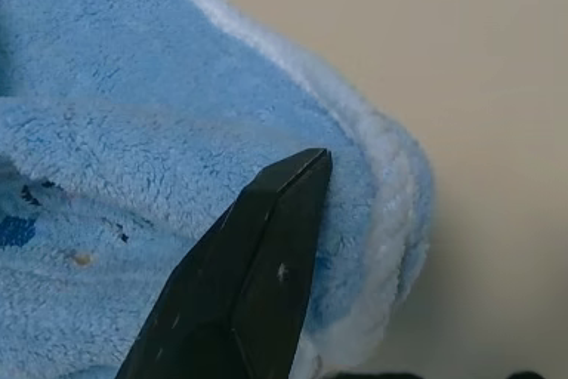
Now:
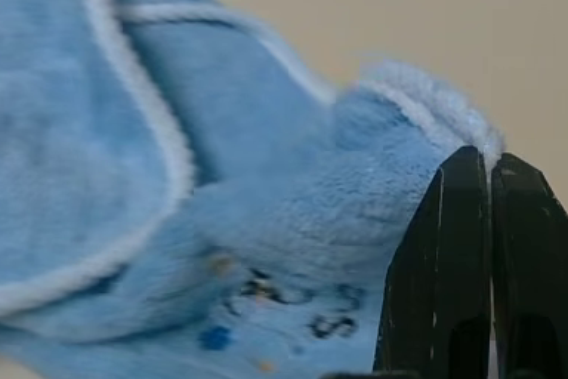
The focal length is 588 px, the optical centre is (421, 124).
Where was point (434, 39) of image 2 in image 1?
out of view
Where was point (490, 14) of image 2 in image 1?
out of view
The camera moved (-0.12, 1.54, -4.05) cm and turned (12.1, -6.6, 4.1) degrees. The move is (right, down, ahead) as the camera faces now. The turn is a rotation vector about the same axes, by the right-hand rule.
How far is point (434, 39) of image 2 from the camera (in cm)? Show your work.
In image 1: out of view, so can't triangulate
Estimated depth ~ 28.7 cm
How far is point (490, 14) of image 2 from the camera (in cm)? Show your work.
In image 1: out of view, so can't triangulate
Estimated depth ~ 30.5 cm
